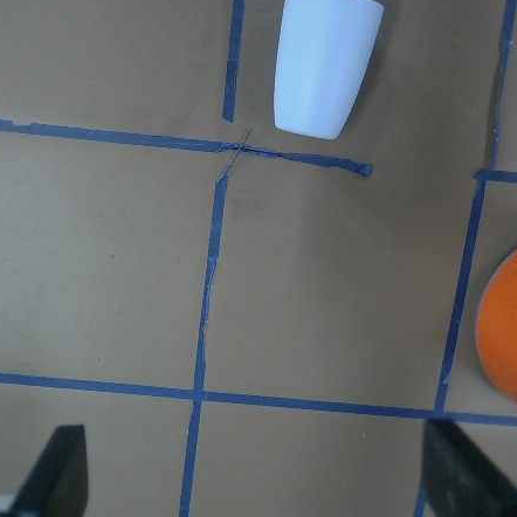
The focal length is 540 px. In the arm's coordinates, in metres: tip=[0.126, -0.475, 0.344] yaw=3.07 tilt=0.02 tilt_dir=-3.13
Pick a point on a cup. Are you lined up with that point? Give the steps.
Cup: pixel (325, 61)
Spot straight below the gripper: (218, 262)
Gap right in the picture ~ 0.084 m
Gap up in the picture ~ 0.164 m
Picture right, in the arm's axes = (cos(yaw), sin(yaw)) = (cos(3.07), sin(3.07)) = (-0.997, 0.072)
Picture up, in the arm's axes = (-sin(yaw), cos(yaw)) = (-0.072, -0.997)
Move = gap right * picture right + gap up * picture up = 0.084 * (-0.997, 0.072) + 0.164 * (-0.072, -0.997) = (-0.096, -0.157) m
Goal = tip + move = (0.126, -0.475) + (-0.096, -0.157) = (0.030, -0.632) m
Distance to move = sqrt((-0.096)**2 + (-0.157)**2) = 0.184 m
Lined up (within 0.02 m)? 0.184 >= 0.02, so no
